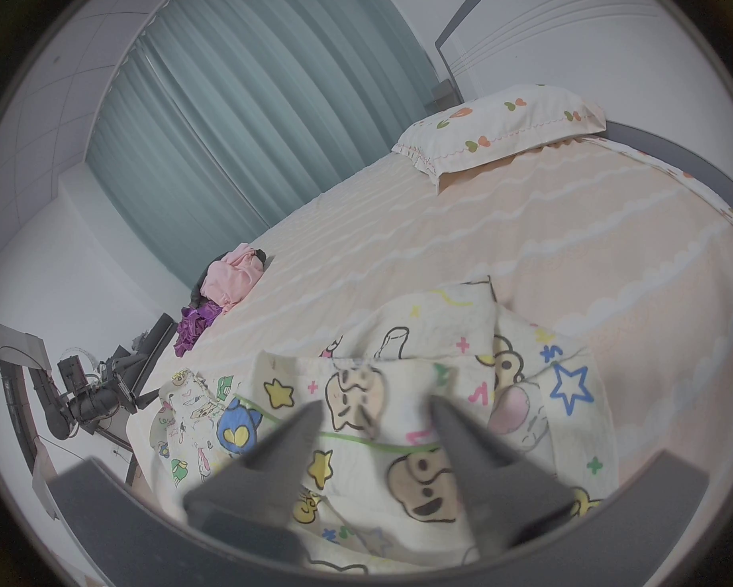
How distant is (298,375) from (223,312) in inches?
20.17

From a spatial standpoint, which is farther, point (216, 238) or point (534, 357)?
point (216, 238)

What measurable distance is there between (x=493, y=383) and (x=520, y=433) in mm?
33

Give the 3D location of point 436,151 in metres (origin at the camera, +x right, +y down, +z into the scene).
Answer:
(0.117, -0.242, 0.300)

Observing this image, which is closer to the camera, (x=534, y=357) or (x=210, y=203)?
(x=534, y=357)

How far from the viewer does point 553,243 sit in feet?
0.446

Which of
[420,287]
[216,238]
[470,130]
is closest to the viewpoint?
[420,287]

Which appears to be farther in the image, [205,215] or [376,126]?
[205,215]

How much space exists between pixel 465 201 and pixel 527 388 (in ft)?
0.806

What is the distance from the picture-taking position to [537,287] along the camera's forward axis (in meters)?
0.123

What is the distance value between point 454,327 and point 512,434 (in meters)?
0.065

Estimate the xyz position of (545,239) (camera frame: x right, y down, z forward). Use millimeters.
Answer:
(159, -49, 143)

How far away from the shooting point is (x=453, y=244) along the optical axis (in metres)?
0.205

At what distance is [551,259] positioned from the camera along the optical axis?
0.129m

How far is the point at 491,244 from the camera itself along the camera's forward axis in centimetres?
17.6

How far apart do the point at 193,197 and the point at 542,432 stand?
7.604 ft

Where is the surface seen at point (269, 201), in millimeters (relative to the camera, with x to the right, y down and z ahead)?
(-777, -734, 1487)

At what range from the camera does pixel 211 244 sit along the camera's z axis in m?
1.748

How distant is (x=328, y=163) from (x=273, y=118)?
0.509 metres

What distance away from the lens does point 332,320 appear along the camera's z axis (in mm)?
226

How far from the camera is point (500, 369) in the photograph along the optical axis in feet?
0.282

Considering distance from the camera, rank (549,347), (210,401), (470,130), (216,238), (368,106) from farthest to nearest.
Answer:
(216,238) → (368,106) → (470,130) → (210,401) → (549,347)

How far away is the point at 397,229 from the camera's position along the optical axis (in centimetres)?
29.3
